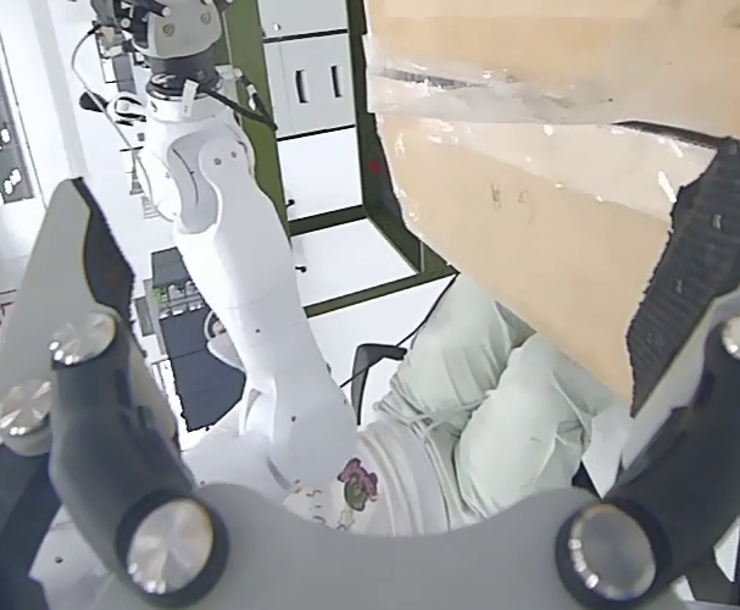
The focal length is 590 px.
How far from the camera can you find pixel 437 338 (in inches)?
40.91

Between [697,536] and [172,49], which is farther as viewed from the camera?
[172,49]

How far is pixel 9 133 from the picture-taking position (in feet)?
21.281

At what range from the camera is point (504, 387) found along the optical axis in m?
0.921

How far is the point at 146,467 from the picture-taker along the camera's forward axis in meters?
0.075

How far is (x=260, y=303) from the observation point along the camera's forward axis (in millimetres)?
574

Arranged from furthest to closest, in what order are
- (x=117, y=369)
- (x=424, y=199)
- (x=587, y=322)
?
1. (x=424, y=199)
2. (x=587, y=322)
3. (x=117, y=369)

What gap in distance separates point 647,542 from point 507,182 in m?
0.214

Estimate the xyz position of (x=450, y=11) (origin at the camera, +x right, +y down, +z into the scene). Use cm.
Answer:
(3.5, -13.4, 24.7)

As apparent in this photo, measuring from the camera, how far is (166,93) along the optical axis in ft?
1.632

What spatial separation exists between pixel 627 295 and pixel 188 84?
1.385ft

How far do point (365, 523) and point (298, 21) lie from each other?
1521mm

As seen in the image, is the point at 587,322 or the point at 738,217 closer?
the point at 738,217

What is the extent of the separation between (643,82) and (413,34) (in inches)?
6.45

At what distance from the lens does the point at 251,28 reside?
32.09 inches

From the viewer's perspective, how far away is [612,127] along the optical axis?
18.2 cm

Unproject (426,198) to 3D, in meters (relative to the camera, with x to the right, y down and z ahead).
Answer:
(0.032, -0.065, 0.360)

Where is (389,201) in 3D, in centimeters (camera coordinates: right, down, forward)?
(3.2, -23.2, 132.9)

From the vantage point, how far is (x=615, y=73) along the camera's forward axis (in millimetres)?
169

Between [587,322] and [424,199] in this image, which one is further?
[424,199]

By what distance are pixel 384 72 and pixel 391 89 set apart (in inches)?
0.54

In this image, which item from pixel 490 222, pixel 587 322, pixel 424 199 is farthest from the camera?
pixel 424 199

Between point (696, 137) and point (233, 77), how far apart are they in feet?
1.597
